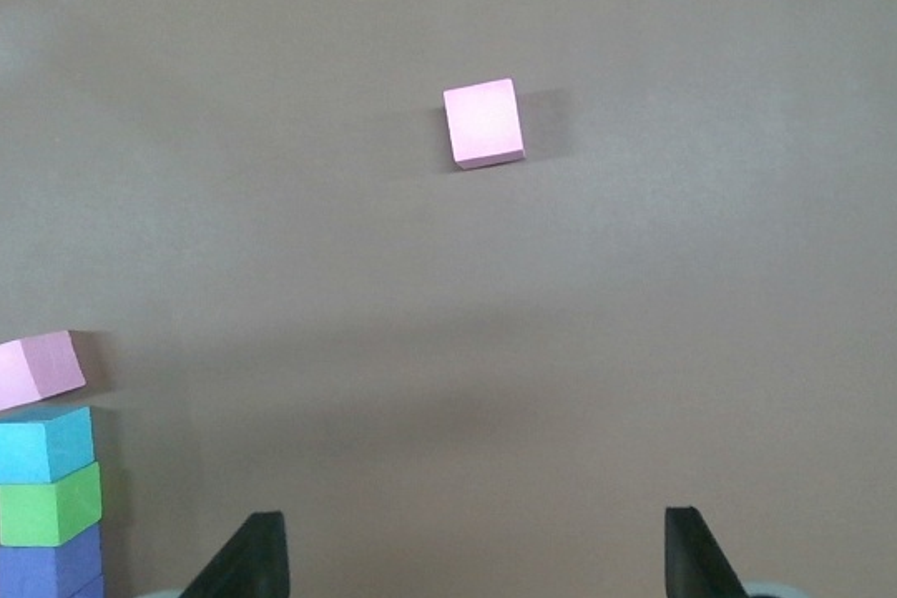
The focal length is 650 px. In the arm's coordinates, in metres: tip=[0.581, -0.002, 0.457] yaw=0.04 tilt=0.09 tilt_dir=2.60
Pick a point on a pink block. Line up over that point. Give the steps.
Pink block: pixel (480, 110)
Spot straight below the gripper: (542, 314)
Error right in the picture ≈ -0.049 m
Error up in the picture ≈ 0.183 m
Picture right, in the arm's axes = (cos(yaw), sin(yaw)) = (cos(0.04), sin(0.04)) = (0.999, 0.040)
Picture up, in the arm's axes = (-sin(yaw), cos(yaw)) = (-0.040, 0.999)
Move = error right × picture right + error up × picture up = -0.049 × (0.999, 0.040) + 0.183 × (-0.040, 0.999) = (-0.056, 0.181) m
Target = tip + move = (0.581, -0.002) + (-0.056, 0.181) = (0.525, 0.179) m
Length of the move = √((-0.056)² + 0.181²) = 0.189 m
Lined up before the move (within 0.02 m)? 0.189 ≥ 0.02, so no
